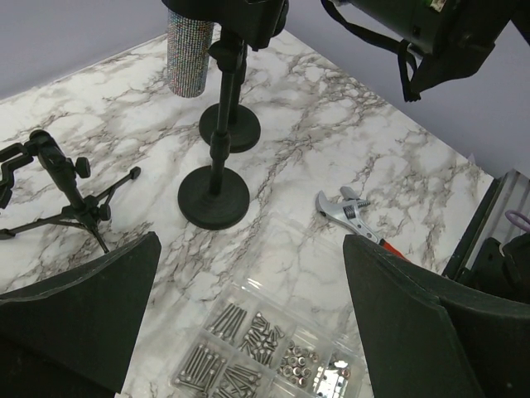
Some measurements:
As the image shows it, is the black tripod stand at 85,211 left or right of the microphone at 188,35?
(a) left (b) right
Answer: a
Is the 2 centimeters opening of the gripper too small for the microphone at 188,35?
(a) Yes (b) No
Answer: a
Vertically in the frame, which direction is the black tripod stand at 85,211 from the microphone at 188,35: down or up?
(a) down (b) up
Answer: a
